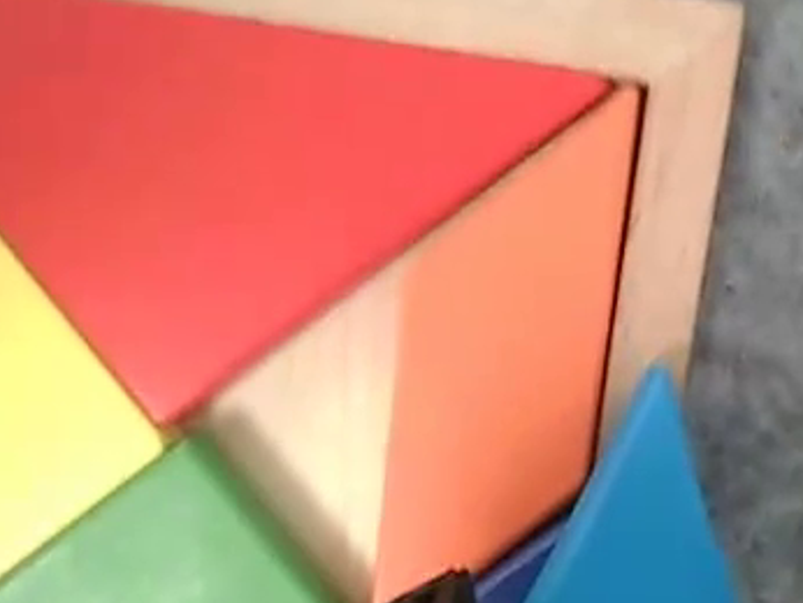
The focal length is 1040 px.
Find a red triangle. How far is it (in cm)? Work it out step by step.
Position in the image: (196, 175)
Opposite edges: (139, 401), (200, 14)
Apparent span = sqrt((200 - 139)**2 + (401 - 14)**2) = 392 px
True span ~ 4.6 cm
Depth = focal length * true span / apparent span = 1040 * 4.6 / 392 = 12.2 cm
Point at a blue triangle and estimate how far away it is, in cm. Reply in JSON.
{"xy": [630, 599], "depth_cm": 12.1}
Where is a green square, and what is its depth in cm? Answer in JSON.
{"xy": [175, 599], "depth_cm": 13.2}
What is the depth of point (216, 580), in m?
0.131
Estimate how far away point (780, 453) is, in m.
0.138
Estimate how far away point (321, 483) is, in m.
0.135
